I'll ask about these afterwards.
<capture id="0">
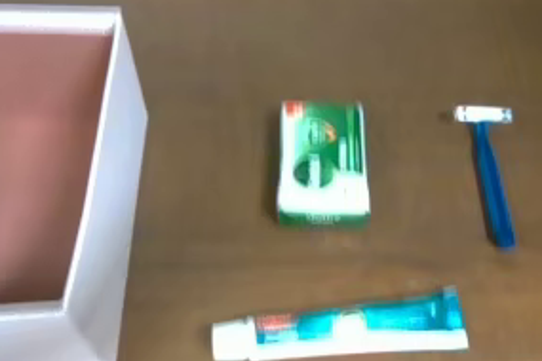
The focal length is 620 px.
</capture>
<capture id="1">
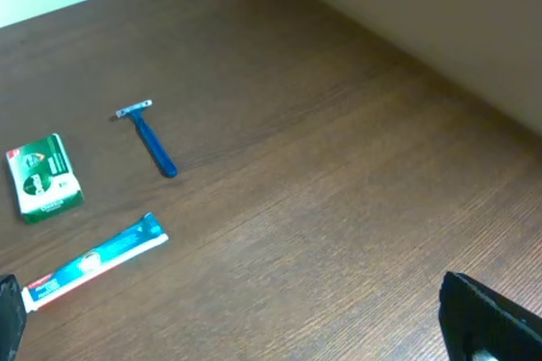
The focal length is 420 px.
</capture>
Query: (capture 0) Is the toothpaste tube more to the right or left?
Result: right
